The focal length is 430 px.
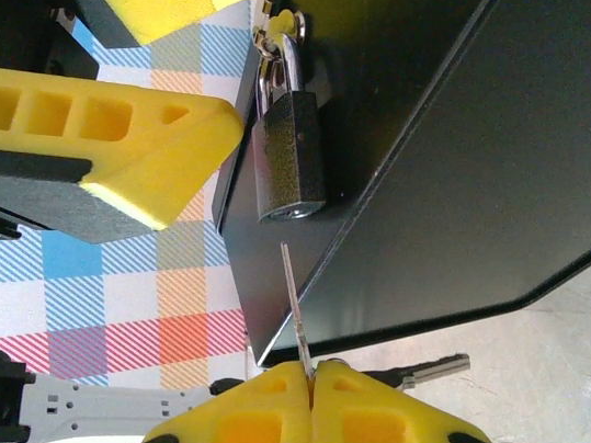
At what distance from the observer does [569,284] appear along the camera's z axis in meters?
0.23

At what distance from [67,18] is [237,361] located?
769 millimetres

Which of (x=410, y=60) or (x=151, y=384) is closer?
(x=410, y=60)

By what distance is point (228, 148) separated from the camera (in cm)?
11.4

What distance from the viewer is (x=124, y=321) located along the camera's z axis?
755mm

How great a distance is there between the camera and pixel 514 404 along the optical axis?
26.7 centimetres

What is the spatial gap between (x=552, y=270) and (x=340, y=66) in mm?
179

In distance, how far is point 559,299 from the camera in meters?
0.24

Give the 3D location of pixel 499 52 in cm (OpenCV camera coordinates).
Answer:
(3.4, -2.9, 7.2)

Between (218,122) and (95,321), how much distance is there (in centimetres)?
73.7

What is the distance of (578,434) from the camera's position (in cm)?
22.9

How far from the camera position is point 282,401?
2.88 inches

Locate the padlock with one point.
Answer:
[287,151]

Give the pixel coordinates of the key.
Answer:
[296, 310]

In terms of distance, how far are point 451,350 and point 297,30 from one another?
276 mm

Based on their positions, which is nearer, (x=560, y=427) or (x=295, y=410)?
(x=295, y=410)

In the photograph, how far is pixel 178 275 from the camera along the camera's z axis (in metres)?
0.78

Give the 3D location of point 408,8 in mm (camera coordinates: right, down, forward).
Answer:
(20, -38, 77)

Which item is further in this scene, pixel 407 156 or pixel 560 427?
pixel 560 427
